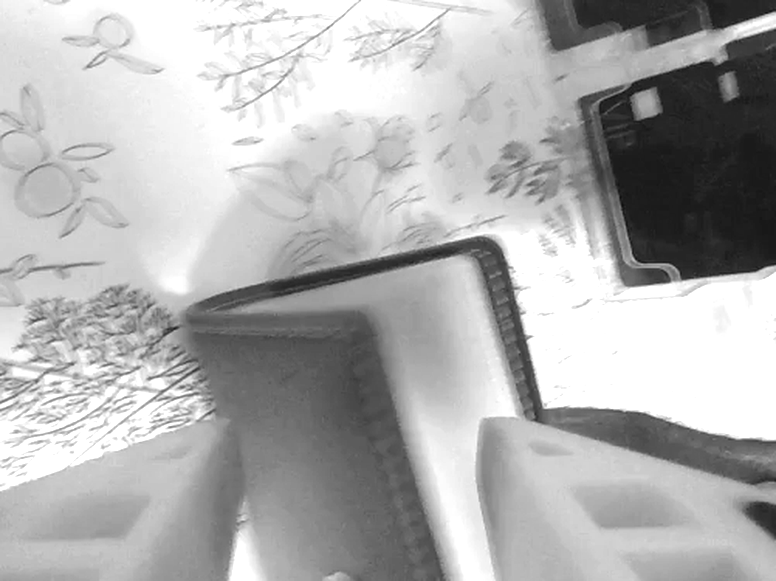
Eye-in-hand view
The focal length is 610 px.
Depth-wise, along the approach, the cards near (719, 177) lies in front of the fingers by 153 mm.
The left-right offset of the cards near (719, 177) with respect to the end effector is 143 mm to the right.
